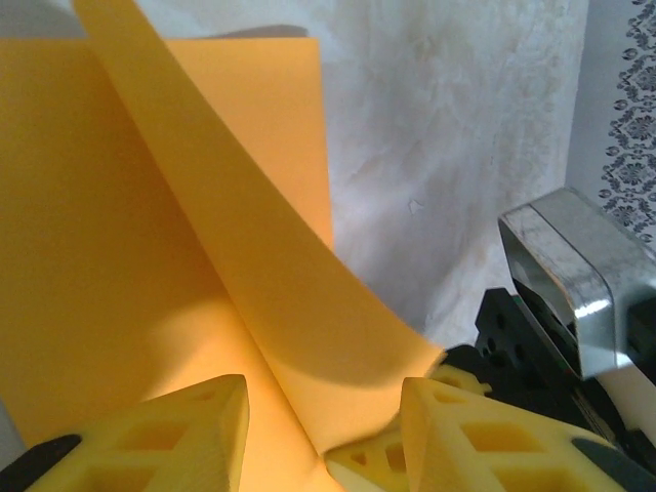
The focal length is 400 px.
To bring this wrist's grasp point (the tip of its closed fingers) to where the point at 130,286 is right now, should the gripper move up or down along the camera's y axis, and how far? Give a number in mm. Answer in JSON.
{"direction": "up", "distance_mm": 26}

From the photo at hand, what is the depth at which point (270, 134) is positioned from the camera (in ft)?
0.368

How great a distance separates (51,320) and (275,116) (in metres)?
0.073

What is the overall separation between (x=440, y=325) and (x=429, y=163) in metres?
0.104

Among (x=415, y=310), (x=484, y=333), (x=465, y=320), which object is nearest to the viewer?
(x=484, y=333)

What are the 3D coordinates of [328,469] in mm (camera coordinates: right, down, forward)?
(3, 83, 150)

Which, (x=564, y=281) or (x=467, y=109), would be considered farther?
(x=467, y=109)

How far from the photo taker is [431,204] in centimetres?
20.5

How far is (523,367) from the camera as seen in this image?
0.487 ft

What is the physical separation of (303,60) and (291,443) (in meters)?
0.127

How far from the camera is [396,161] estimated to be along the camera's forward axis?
0.170 meters

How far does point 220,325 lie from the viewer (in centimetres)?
10.9

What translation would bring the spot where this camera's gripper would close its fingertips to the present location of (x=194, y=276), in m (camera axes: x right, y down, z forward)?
(-0.032, -0.028, 0.006)

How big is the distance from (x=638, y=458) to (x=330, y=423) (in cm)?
9.4

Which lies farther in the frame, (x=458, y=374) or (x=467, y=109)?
(x=467, y=109)

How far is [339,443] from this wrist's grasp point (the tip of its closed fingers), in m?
0.064

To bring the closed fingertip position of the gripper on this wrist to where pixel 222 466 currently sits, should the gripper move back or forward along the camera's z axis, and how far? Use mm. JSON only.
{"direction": "back", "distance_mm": 20}

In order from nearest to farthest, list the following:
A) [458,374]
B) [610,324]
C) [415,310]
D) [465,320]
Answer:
1. [610,324]
2. [458,374]
3. [415,310]
4. [465,320]

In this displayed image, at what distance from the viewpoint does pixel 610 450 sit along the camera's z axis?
6.2 centimetres

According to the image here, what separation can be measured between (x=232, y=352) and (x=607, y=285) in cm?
9.8

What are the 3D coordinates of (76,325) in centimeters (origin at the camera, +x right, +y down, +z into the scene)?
(-4.9, 1.5, 8.0)

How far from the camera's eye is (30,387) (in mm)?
76

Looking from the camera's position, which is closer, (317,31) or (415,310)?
(317,31)

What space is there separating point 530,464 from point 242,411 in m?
0.057

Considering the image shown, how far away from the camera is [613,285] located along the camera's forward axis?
94mm

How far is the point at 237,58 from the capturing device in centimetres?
9.9

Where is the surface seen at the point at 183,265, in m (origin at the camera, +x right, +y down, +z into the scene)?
(-0.033, 0.004, 0.098)
